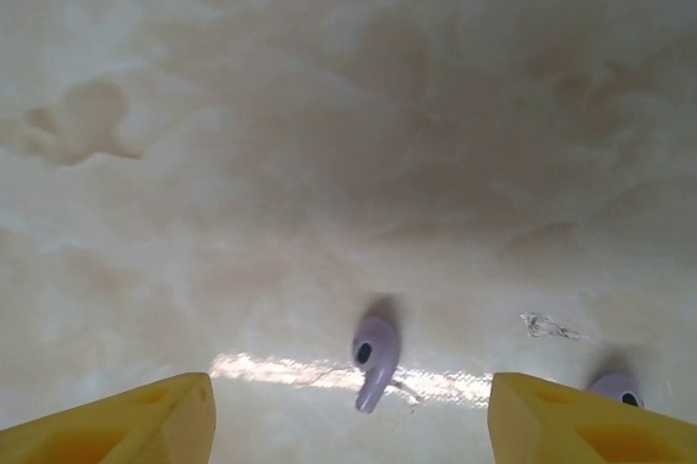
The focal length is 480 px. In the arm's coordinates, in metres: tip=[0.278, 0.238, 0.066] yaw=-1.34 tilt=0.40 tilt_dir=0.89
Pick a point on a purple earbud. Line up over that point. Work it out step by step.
Purple earbud: at (377, 341)
Going straight down, the gripper lands at: (395, 306)
Gap right in the picture ≈ -0.003 m
Gap up in the picture ≈ -0.007 m
Picture right, in the arm's axes = (cos(yaw), sin(yaw)) = (cos(-1.34), sin(-1.34)) = (0.229, -0.973)
Picture up, in the arm's axes = (-sin(yaw), cos(yaw)) = (0.973, 0.229)
Move = gap right × picture right + gap up × picture up = -0.003 × (0.229, -0.973) + (-0.007) × (0.973, 0.229) = (-0.007, 0.001) m
Target = tip + move = (0.278, 0.238) + (-0.007, 0.001) = (0.271, 0.239) m
Length of the move = √((-0.007)² + 0.001²) = 0.007 m
Lined up to begin with (within 0.02 m)? 0.007 < 0.02, so yes
